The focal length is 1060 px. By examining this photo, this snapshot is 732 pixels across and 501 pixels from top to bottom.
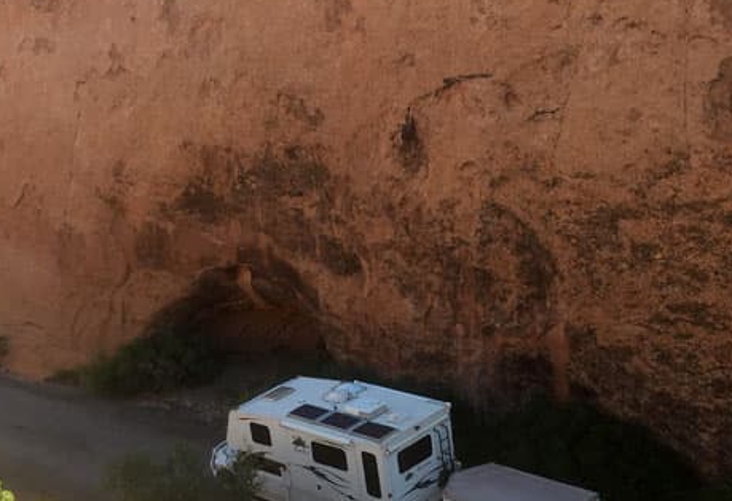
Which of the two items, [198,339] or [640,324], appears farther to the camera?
[198,339]

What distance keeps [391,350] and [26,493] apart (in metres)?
6.04

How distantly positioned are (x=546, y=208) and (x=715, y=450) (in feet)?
12.9

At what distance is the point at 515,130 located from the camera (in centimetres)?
1464

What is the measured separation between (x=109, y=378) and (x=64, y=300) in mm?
2263

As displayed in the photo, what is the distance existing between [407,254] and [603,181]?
3.64 meters

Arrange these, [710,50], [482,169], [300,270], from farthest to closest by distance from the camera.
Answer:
[300,270], [482,169], [710,50]

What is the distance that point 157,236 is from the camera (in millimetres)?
19495

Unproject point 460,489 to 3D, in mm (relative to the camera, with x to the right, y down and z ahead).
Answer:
(1138, 2884, 12607)

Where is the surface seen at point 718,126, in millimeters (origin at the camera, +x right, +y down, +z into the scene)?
(4239, -1483, 12705)

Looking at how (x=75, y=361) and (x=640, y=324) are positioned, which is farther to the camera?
(x=75, y=361)

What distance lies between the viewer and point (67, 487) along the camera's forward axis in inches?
639

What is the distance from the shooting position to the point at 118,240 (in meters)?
20.1

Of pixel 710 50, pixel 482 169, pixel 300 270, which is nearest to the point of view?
pixel 710 50

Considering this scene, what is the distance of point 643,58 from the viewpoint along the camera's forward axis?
13.3 metres

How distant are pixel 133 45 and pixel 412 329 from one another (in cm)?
718

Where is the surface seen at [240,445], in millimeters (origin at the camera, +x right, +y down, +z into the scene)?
(-1783, 2766, 14856)

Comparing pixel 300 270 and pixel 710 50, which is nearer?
pixel 710 50

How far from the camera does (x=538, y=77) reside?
47.1 ft

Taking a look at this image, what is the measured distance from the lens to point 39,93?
67.0 feet

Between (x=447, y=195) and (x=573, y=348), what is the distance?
290 cm

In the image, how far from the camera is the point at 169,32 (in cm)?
1836

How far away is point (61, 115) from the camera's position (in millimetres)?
20116
